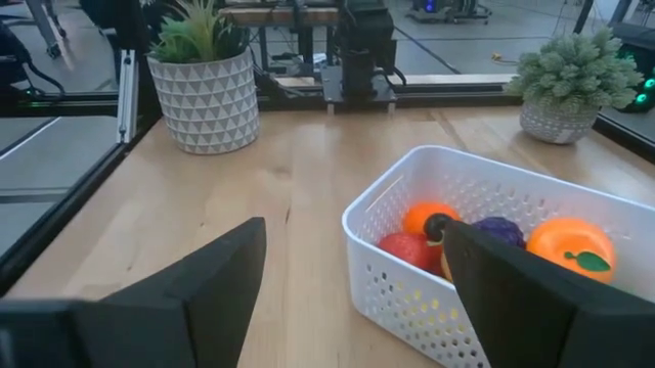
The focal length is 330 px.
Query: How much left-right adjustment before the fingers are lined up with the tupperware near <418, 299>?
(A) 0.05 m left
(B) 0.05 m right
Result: (B)
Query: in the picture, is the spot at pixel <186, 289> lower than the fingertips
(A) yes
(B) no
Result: (A)
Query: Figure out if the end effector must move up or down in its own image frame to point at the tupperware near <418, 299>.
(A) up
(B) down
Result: (B)
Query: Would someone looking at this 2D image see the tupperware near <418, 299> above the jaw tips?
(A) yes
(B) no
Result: (B)
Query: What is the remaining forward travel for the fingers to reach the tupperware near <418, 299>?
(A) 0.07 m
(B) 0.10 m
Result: (A)
